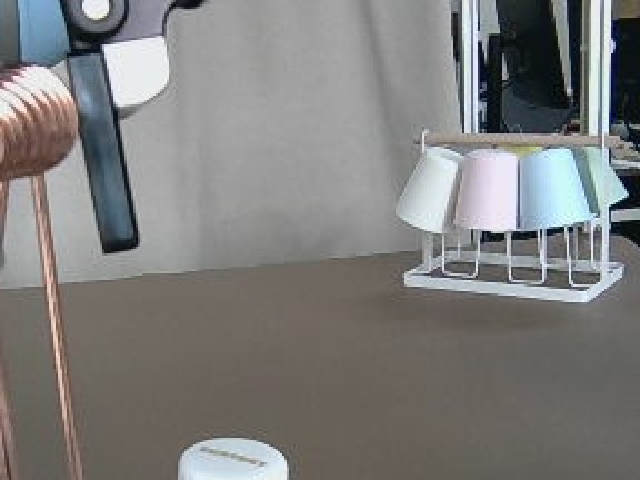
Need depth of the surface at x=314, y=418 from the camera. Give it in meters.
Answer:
The camera is 0.859m from the surface at x=314, y=418.
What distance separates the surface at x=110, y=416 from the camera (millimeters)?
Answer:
889mm.
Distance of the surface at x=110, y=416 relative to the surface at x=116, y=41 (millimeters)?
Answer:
I'd say 742mm.
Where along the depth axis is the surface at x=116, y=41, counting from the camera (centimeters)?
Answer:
Depth: 18.8cm.
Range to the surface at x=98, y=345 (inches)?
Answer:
It's about 43.2in away.
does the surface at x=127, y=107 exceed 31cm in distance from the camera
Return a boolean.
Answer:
False
